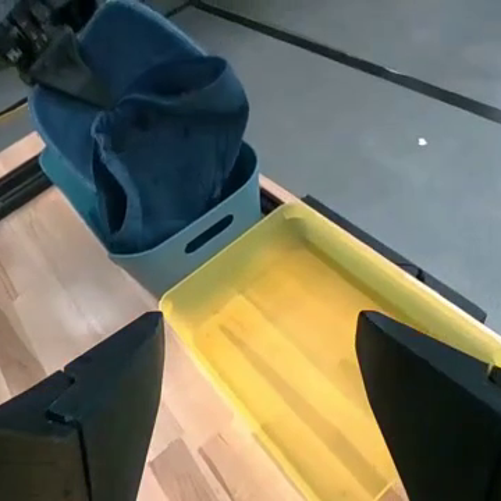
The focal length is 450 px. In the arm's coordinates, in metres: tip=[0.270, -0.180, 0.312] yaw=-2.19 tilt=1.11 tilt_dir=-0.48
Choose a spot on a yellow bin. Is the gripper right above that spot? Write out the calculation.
Yellow bin: at (262, 312)
Where the gripper would land: below the picture
Gap right in the picture ~ -0.060 m
Gap up in the picture ~ 0.222 m
Picture right, in the arm's axes = (cos(yaw), sin(yaw)) = (cos(-2.19), sin(-2.19)) = (-0.580, -0.814)
Picture up, in the arm's axes = (-sin(yaw), cos(yaw)) = (0.814, -0.580)
Move = gap right * picture right + gap up * picture up = -0.060 * (-0.580, -0.814) + 0.222 * (0.814, -0.580) = (0.216, -0.080) m
New position = tip + move = (0.270, -0.180) + (0.216, -0.080) = (0.486, -0.260) m
Length of the move = sqrt(0.216**2 + (-0.080)**2) = 0.230 m
Lined up (within 0.02 m)? 0.230 >= 0.02, so no
